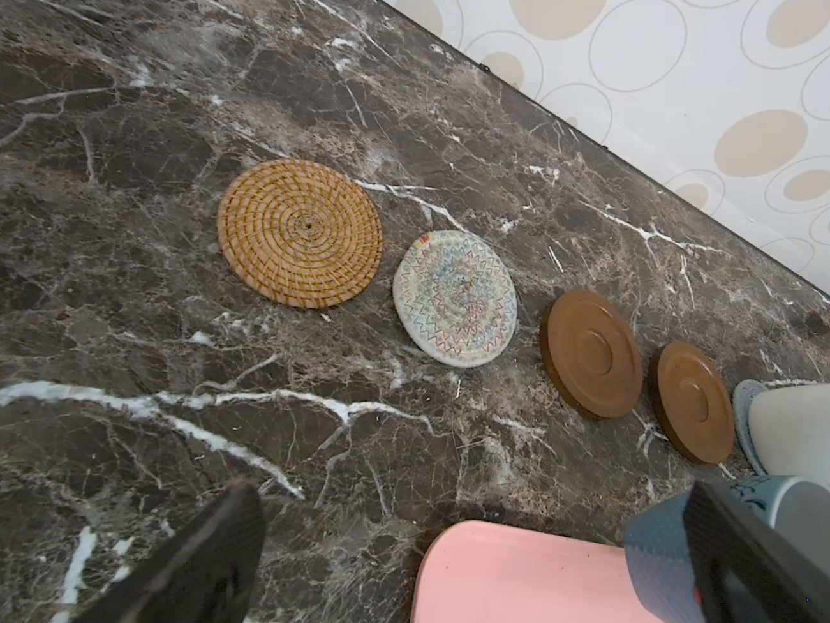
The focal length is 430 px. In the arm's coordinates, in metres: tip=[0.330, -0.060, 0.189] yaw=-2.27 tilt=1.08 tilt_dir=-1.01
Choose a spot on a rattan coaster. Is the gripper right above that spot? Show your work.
Rattan coaster: at (299, 232)
Spot straight below the gripper: (300, 531)
Offset right in the picture ≈ -0.035 m
Offset up in the picture ≈ 0.163 m
Picture right, in the arm's axes = (cos(yaw), sin(yaw)) = (cos(-2.27), sin(-2.27)) = (-0.644, -0.765)
Picture up, in the arm's axes = (-sin(yaw), cos(yaw)) = (0.765, -0.644)
Move = offset right × picture right + offset up × picture up = -0.035 × (-0.644, -0.765) + 0.163 × (0.765, -0.644) = (0.147, -0.078) m
Goal = tip + move = (0.330, -0.060) + (0.147, -0.078) = (0.477, -0.138) m
Length of the move = √(0.147² + (-0.078)²) = 0.166 m
Lined up (within 0.02 m)? 0.166 ≥ 0.02, so no
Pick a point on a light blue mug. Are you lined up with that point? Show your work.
Light blue mug: at (658, 539)
Spot straight below the gripper: (300, 531)
Offset right in the picture ≈ 0.172 m
Offset up in the picture ≈ -0.006 m
Picture right, in the arm's axes = (cos(yaw), sin(yaw)) = (cos(-2.27), sin(-2.27)) = (-0.644, -0.765)
Picture up, in the arm's axes = (-sin(yaw), cos(yaw)) = (0.765, -0.644)
Move = offset right × picture right + offset up × picture up = 0.172 × (-0.644, -0.765) + (-0.006) × (0.765, -0.644) = (-0.115, -0.128) m
Goal = tip + move = (0.330, -0.060) + (-0.115, -0.128) = (0.215, -0.188) m
Length of the move = √((-0.115)² + (-0.128)²) = 0.172 m
Lined up (within 0.02 m)? 0.172 ≥ 0.02, so no
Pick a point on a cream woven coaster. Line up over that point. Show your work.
Cream woven coaster: at (455, 298)
Spot straight below the gripper: (300, 531)
Offset right in the picture ≈ 0.083 m
Offset up in the picture ≈ 0.145 m
Picture right, in the arm's axes = (cos(yaw), sin(yaw)) = (cos(-2.27), sin(-2.27)) = (-0.644, -0.765)
Picture up, in the arm's axes = (-sin(yaw), cos(yaw)) = (0.765, -0.644)
Move = offset right × picture right + offset up × picture up = 0.083 × (-0.644, -0.765) + 0.145 × (0.765, -0.644) = (0.057, -0.157) m
Goal = tip + move = (0.330, -0.060) + (0.057, -0.157) = (0.387, -0.217) m
Length of the move = √(0.057² + (-0.157)²) = 0.167 m
Lined up already (within 0.02 m)? 0.167 ≥ 0.02, so no
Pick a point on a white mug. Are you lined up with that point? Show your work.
White mug: at (816, 434)
Spot straight below the gripper: (300, 531)
Offset right in the picture ≈ 0.428 m
Offset up in the picture ≈ 0.072 m
Picture right, in the arm's axes = (cos(yaw), sin(yaw)) = (cos(-2.27), sin(-2.27)) = (-0.644, -0.765)
Picture up, in the arm's axes = (-sin(yaw), cos(yaw)) = (0.765, -0.644)
Move = offset right × picture right + offset up × picture up = 0.428 × (-0.644, -0.765) + 0.072 × (0.765, -0.644) = (-0.221, -0.374) m
Goal = tip + move = (0.330, -0.060) + (-0.221, -0.374) = (0.109, -0.434) m
Length of the move = √((-0.221)² + (-0.374)²) = 0.434 m
Lined up (within 0.02 m)? 0.434 ≥ 0.02, so no
